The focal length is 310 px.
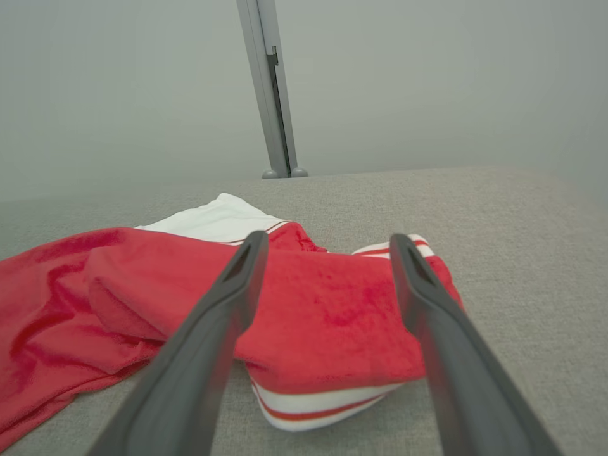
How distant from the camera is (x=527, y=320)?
20.8 centimetres

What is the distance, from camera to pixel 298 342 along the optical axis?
0.156 m

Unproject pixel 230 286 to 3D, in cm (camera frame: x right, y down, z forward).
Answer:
(-1.9, 1.5, 8.3)

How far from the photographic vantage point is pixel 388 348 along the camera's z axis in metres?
0.149

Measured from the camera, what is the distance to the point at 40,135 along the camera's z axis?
0.754 meters

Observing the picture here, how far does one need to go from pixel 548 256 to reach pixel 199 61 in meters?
0.667

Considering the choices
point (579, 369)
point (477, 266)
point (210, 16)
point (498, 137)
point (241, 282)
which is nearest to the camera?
point (241, 282)

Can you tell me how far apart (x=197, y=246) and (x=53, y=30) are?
0.682 m

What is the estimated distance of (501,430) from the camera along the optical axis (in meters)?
0.051

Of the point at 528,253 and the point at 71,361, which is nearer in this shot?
the point at 71,361

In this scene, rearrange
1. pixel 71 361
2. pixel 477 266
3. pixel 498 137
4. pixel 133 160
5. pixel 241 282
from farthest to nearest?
pixel 133 160 → pixel 498 137 → pixel 477 266 → pixel 71 361 → pixel 241 282

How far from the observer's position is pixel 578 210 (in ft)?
1.007

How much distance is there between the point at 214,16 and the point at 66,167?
0.529 meters

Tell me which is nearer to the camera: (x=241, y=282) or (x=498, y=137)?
(x=241, y=282)

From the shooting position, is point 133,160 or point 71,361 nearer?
point 71,361

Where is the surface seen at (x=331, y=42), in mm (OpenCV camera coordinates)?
(52, -354, 581)

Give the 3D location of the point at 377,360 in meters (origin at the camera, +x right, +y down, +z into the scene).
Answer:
(0.035, 0.063, 0.145)

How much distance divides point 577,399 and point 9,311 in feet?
1.343

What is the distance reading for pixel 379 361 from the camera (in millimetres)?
145

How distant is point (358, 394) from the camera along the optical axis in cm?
14.4

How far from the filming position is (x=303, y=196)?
0.392 metres

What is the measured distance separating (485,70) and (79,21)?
792 mm

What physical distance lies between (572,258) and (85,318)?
1.322 feet
